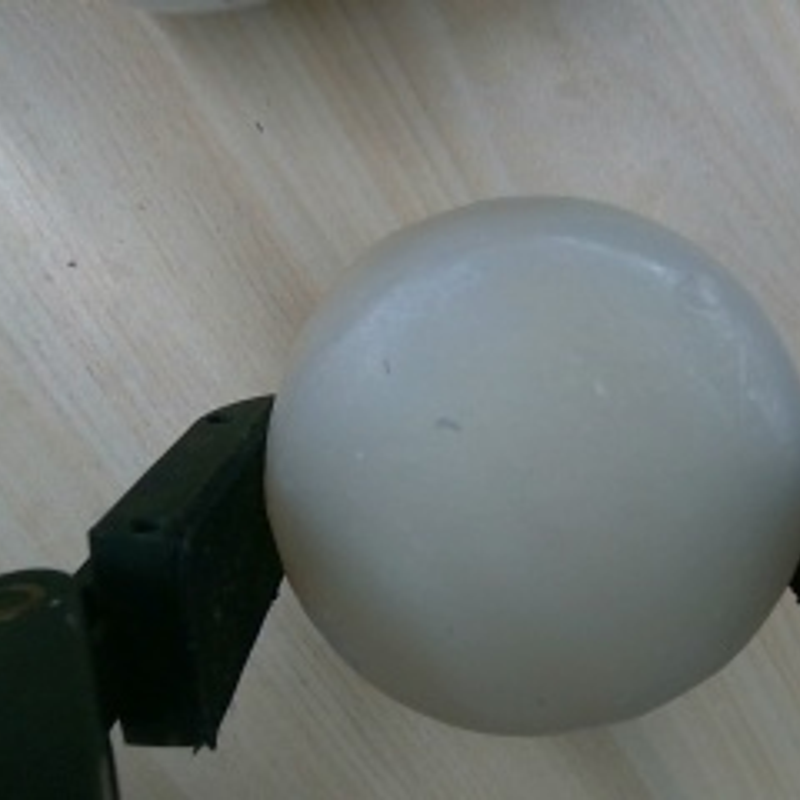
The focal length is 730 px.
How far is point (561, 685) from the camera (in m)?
0.080
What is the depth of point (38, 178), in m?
0.134
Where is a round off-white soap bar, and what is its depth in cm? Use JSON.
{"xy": [541, 455], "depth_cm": 7.4}
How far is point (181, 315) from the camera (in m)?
0.140
